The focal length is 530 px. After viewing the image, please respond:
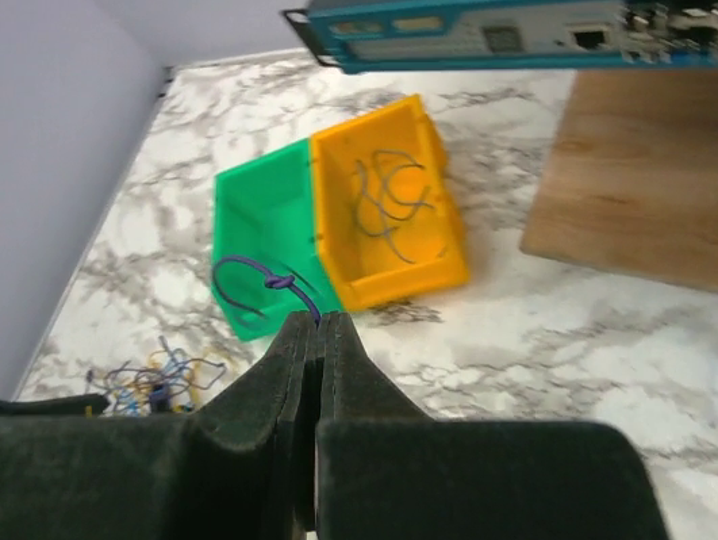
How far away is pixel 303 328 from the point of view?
0.123m

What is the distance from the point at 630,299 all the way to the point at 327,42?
1.030 feet

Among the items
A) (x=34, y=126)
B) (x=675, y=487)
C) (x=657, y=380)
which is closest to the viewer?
(x=675, y=487)

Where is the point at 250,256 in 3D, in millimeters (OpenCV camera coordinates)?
(-119, -15, 582)

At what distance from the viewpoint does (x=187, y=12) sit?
0.747 metres

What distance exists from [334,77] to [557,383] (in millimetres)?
463

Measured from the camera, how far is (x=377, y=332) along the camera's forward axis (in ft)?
1.683

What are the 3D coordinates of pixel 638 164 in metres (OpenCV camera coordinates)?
(0.238, -0.090, 0.452)

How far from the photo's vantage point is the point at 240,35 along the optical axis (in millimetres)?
761

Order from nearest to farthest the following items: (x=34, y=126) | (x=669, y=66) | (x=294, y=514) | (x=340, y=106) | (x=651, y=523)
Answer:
(x=651, y=523) → (x=294, y=514) → (x=669, y=66) → (x=340, y=106) → (x=34, y=126)

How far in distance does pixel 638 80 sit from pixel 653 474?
0.335 metres

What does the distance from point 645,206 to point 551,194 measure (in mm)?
76

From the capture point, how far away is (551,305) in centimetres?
45.3

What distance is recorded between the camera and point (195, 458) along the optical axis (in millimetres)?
37

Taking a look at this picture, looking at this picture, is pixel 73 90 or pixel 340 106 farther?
pixel 73 90

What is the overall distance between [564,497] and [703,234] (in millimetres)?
458

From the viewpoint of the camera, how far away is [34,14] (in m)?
0.710

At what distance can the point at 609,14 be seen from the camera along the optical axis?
189mm

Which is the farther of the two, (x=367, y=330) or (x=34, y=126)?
(x=34, y=126)

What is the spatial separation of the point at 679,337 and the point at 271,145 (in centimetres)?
49.8

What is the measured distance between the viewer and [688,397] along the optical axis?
0.387 m

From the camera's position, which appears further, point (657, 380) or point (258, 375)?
point (657, 380)

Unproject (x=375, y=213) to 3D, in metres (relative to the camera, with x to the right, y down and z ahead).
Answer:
(0.017, -0.060, 0.562)
